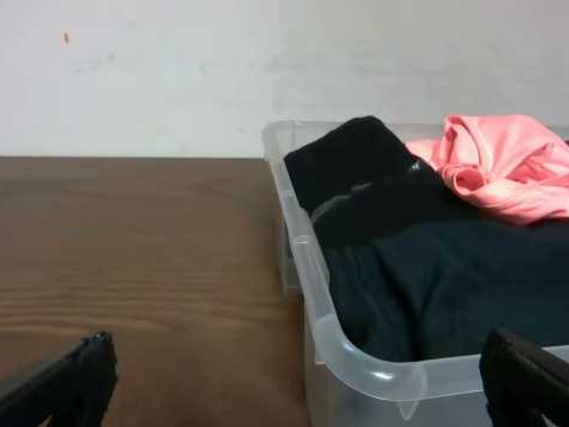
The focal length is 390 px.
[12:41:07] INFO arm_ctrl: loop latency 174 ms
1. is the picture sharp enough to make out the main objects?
yes, the main objects are clear enough to make out.
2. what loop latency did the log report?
the log reported a loop latency of 174 ms.
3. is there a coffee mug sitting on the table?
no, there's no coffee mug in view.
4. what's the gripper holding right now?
nothing, it's empty
5. distance from fingertips to the container at [306, 286] (mm)?
The fingertips are 81 mm from the container at [306, 286].
